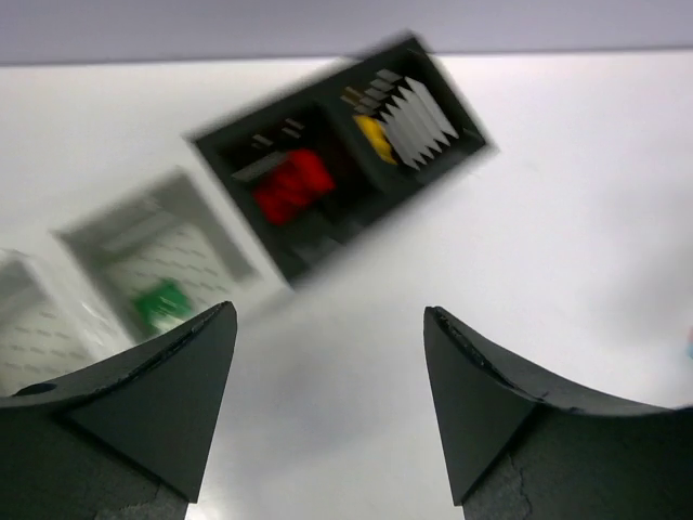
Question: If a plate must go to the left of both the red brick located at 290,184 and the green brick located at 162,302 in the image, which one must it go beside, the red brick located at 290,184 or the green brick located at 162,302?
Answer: the green brick

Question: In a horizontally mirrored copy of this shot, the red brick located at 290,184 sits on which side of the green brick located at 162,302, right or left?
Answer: left

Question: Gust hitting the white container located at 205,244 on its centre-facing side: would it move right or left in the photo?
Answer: left

